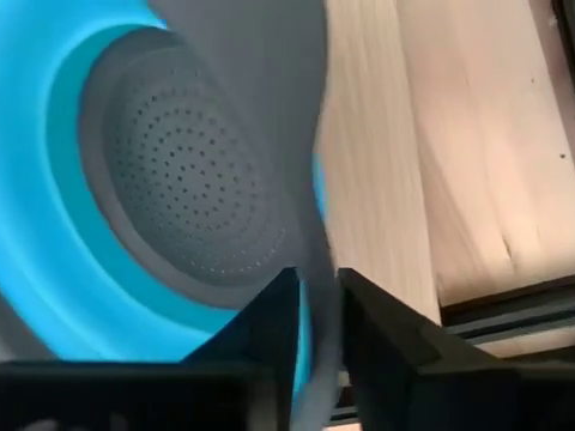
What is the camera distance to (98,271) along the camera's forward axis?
19.3 cm

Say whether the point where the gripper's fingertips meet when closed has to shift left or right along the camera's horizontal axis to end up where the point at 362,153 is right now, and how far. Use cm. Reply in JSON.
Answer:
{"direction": "right", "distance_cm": 2.6}

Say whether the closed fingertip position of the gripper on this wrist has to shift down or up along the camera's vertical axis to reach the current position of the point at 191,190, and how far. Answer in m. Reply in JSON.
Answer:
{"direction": "up", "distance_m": 0.031}

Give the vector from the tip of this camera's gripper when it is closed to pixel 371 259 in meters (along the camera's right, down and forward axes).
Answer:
(0.036, 0.004, 0.099)

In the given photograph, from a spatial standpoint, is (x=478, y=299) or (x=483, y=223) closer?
(x=483, y=223)

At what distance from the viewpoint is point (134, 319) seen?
186 mm

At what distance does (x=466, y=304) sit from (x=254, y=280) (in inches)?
5.87

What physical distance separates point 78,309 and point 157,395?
0.179 meters

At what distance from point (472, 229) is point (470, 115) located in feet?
0.223

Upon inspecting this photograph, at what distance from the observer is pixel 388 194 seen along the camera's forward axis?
19.0 cm

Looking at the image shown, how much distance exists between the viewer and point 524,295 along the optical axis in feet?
0.781

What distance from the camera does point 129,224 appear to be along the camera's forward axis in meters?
0.201

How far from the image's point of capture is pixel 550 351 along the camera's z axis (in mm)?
241

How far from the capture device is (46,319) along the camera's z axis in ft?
0.601

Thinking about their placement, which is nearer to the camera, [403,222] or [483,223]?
[403,222]

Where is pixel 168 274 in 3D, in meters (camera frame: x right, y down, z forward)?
(-0.061, 0.030, 0.198)

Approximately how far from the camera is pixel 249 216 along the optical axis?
0.587 ft

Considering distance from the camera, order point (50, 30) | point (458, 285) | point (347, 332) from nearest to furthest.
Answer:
point (347, 332), point (50, 30), point (458, 285)

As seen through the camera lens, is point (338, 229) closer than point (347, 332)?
No

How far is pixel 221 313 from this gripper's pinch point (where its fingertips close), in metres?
0.091

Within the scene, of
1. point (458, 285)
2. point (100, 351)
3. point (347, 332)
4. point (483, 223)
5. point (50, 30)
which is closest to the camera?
point (347, 332)

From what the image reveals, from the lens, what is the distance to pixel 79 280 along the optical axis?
190mm

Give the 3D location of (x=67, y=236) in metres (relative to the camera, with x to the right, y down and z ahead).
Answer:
(-0.110, 0.011, 0.192)

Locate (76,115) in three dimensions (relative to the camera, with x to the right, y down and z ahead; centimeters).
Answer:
(-10.1, -4.8, 18.3)

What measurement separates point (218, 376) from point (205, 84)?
0.150 m

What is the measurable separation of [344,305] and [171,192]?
0.405 ft

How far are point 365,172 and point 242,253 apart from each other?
7.1 centimetres
